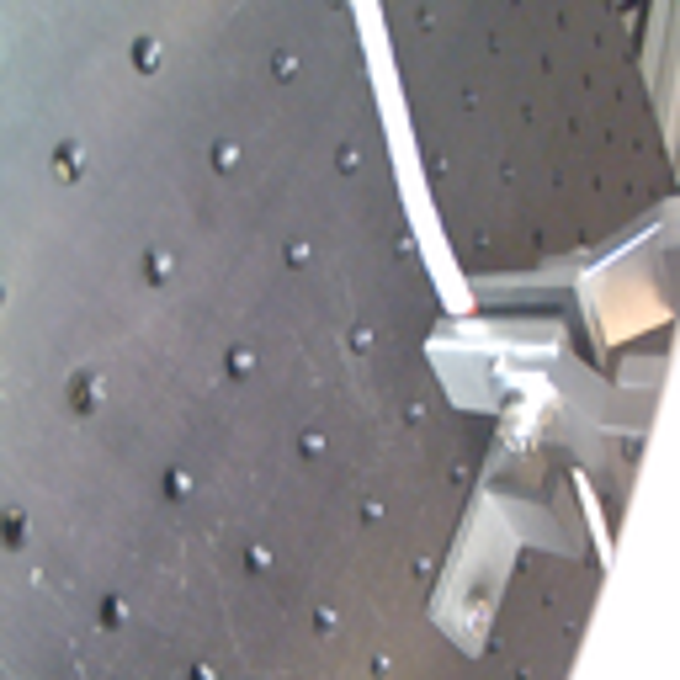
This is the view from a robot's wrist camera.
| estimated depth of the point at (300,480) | 13.3 cm |
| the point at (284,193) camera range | 13.0 cm |
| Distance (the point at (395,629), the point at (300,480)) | 4.9 cm |
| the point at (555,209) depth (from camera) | 20.2 cm |
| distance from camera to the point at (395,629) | 15.2 cm |
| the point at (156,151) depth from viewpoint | 11.1 cm |
